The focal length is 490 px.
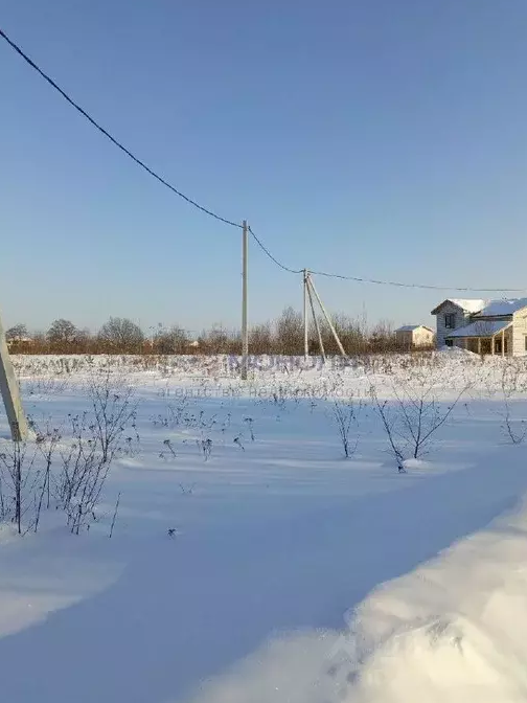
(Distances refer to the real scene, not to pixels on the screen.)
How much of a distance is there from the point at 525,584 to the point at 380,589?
73 cm

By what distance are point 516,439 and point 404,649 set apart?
4.54m

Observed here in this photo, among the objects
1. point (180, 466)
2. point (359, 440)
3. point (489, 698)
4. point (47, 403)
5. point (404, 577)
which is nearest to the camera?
point (489, 698)

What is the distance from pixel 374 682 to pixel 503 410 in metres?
7.50

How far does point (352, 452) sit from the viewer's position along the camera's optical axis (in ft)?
16.2

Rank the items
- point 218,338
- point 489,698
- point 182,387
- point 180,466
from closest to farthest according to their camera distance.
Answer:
point 489,698 → point 180,466 → point 182,387 → point 218,338

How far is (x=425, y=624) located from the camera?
170 centimetres

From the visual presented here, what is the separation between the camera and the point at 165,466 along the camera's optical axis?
4447mm

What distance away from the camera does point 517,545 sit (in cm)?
241

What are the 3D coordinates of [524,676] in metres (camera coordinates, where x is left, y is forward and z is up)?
(-0.93, 1.71, -1.16)

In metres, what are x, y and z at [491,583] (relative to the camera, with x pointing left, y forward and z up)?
(-0.98, 2.07, -1.00)

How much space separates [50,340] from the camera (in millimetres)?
54511

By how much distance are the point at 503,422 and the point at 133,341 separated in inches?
1684

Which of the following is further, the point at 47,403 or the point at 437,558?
the point at 47,403

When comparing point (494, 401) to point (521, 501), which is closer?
point (521, 501)

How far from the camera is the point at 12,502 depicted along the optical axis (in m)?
3.29

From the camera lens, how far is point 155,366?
20.2 m

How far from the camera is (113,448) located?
4916mm

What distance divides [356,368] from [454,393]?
24.2 ft

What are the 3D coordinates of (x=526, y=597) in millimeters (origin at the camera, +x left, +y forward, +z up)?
(-1127, 2058, -1057)

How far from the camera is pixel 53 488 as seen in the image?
11.9ft

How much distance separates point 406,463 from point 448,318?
132 feet

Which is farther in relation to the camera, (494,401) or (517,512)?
(494,401)
